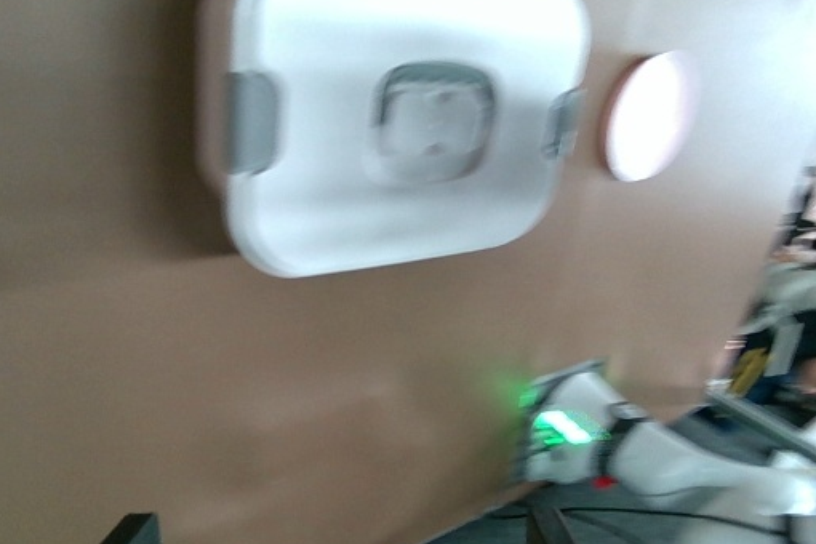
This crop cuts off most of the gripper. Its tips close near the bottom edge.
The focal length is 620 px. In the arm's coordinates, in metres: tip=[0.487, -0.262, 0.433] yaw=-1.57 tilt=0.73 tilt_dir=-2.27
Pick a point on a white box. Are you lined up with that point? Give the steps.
White box: pixel (351, 204)
Spot straight below the gripper: (47, 140)
Gap right in the picture ≈ 0.181 m
Gap up in the picture ≈ -0.050 m
Picture right, in the arm's axes = (cos(yaw), sin(yaw)) = (cos(-1.57), sin(-1.57)) = (0.001, -1.000)
Picture up, in the arm's axes = (-sin(yaw), cos(yaw)) = (1.000, 0.001)
Move = gap right × picture right + gap up × picture up = 0.181 × (0.001, -1.000) + (-0.050) × (1.000, 0.001) = (-0.050, -0.181) m
New position = tip + move = (0.487, -0.262) + (-0.050, -0.181) = (0.437, -0.443) m
Length of the move = √((-0.050)² + (-0.181)²) = 0.188 m
Lined up (within 0.02 m)? 0.188 ≥ 0.02, so no
